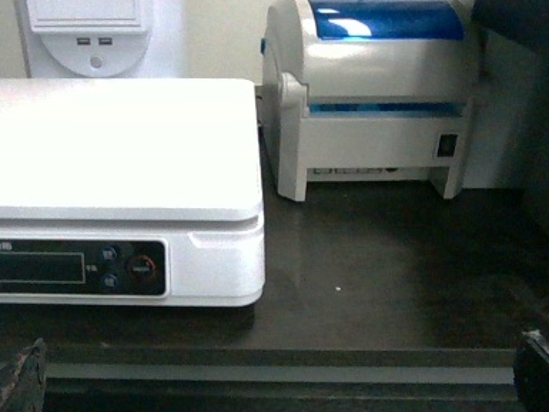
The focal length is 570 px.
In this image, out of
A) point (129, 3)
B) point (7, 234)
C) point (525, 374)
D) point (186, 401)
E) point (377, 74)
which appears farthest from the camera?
point (129, 3)

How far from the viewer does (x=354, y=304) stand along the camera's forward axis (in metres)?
0.417

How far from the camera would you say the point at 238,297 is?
1.232 ft

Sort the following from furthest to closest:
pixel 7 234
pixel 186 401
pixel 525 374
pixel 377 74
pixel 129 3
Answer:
pixel 129 3 > pixel 377 74 > pixel 186 401 > pixel 7 234 > pixel 525 374

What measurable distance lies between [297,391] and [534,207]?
0.955 ft

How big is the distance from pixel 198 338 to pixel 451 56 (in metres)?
0.322

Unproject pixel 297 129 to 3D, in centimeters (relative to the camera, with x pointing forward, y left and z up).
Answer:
(51.5, -1.9, 6.8)

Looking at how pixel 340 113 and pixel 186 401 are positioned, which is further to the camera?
pixel 340 113

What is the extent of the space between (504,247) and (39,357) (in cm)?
46.1

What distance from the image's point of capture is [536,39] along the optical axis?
0.420 metres

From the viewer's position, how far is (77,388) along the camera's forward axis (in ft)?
1.191

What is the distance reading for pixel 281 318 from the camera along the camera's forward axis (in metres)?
0.396

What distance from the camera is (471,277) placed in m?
0.454

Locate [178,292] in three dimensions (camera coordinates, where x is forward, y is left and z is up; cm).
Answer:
(36.5, 6.2, -5.7)

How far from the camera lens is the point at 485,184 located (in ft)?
1.912

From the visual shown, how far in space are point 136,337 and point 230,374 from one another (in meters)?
0.067

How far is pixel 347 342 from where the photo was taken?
0.380m

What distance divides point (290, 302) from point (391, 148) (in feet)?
0.642

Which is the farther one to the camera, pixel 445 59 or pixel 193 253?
pixel 445 59

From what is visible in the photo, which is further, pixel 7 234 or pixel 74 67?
pixel 74 67

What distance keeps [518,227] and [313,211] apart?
0.179 m

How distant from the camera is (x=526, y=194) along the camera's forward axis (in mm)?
546

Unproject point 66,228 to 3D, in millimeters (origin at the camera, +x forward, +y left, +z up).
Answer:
(345, 130, -14)
